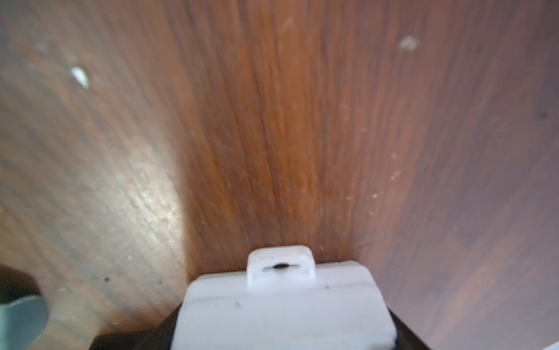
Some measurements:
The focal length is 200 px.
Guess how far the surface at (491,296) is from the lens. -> 13.3 cm
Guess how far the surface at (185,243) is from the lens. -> 7.2 cm
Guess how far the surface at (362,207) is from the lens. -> 7.1 cm
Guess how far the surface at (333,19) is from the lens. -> 4.1 cm
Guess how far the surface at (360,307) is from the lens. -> 6.7 cm
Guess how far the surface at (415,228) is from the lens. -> 8.2 cm
